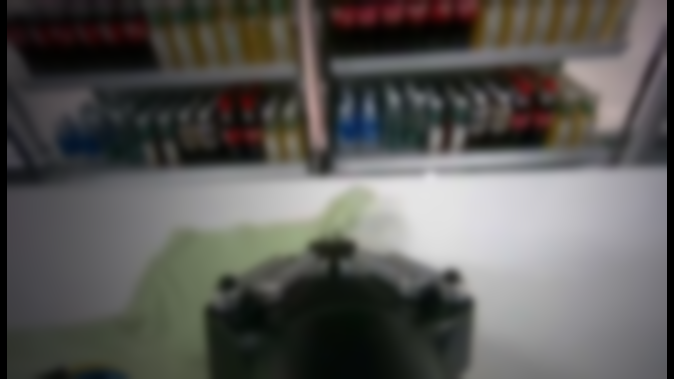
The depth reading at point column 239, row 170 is 1.18 m.
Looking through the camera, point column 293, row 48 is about 1.02 m away.
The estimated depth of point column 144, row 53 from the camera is 1.04 m.
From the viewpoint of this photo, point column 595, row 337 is 0.17 m away.
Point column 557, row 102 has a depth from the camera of 1.07 m.
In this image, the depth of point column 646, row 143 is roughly 0.91 m.
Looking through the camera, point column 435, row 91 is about 1.23 m away.
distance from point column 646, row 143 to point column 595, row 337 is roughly 1.04 m
